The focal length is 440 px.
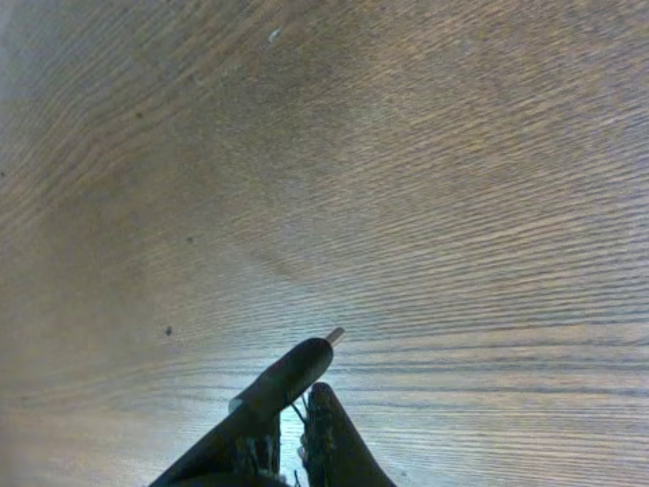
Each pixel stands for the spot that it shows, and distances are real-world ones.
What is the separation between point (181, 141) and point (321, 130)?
81mm

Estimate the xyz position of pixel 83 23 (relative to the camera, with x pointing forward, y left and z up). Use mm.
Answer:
(220, 126, 115)

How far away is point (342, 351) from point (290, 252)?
0.055 m

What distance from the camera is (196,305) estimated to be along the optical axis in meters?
0.260

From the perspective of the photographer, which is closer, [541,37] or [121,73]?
[541,37]

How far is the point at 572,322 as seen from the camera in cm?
15.8

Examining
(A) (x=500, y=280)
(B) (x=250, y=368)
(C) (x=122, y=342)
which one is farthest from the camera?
(C) (x=122, y=342)

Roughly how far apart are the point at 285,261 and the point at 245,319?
0.052 m

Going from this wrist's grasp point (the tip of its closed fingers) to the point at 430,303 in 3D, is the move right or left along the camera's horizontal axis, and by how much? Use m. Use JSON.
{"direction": "right", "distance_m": 0.049}

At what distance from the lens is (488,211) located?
0.157 m

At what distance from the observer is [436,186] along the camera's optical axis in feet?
0.535

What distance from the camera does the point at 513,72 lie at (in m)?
0.138

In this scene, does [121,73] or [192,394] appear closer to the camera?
[121,73]

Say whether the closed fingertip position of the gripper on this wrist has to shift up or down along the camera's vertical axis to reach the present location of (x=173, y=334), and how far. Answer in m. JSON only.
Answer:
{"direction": "down", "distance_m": 0.026}

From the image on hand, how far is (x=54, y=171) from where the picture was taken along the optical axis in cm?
28.4

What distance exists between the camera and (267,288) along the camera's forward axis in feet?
0.740

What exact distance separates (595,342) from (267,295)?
0.143 m

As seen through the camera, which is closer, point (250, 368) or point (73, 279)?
point (250, 368)

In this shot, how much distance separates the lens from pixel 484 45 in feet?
0.456

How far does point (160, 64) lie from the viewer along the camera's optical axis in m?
0.205

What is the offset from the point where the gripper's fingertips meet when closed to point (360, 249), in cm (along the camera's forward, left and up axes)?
(9.4, -2.1, 3.2)

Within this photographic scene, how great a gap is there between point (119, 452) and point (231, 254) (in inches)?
11.69

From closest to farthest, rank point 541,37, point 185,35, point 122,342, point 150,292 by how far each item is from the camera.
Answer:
point 541,37
point 185,35
point 150,292
point 122,342

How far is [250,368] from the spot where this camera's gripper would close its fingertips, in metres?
0.171

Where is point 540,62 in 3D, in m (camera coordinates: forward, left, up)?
(0.134, -0.064, 0.054)

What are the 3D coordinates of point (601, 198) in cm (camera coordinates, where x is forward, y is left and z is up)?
(13.9, -8.5, 1.4)

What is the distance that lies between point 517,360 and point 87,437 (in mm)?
435
